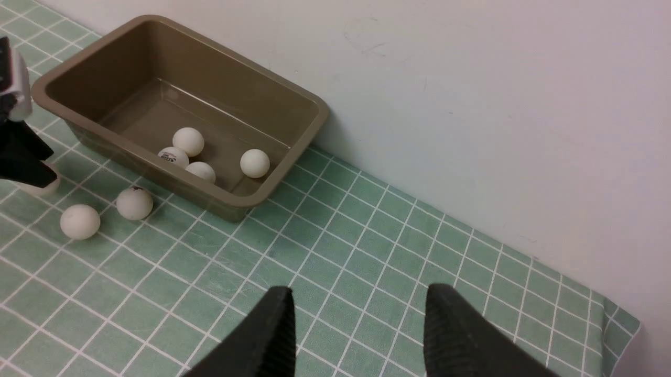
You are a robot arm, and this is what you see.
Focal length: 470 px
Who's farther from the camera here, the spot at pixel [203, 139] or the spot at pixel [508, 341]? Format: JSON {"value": "spot at pixel [203, 139]"}
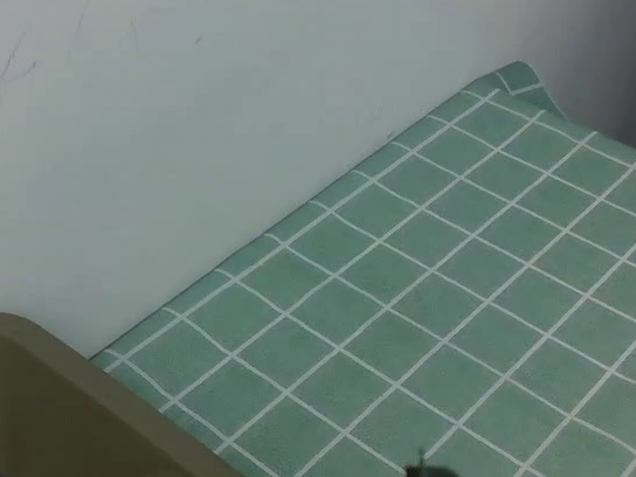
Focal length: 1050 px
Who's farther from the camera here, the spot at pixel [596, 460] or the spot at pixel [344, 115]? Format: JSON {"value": "spot at pixel [344, 115]"}
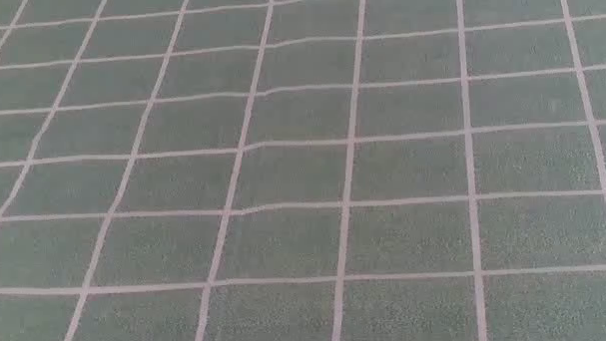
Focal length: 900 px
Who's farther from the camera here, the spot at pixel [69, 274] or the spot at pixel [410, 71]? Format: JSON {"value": "spot at pixel [410, 71]"}
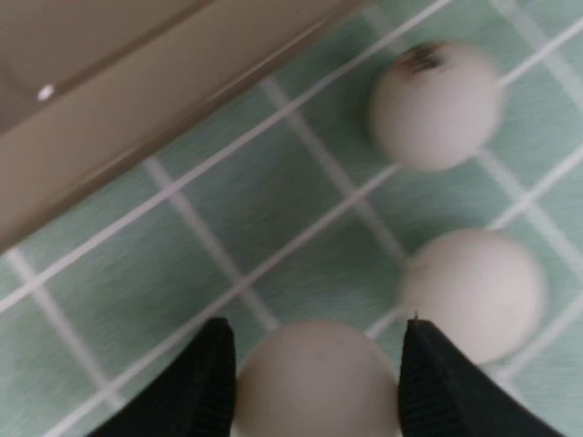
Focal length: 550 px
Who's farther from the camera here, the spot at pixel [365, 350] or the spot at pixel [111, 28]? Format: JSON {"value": "spot at pixel [111, 28]"}
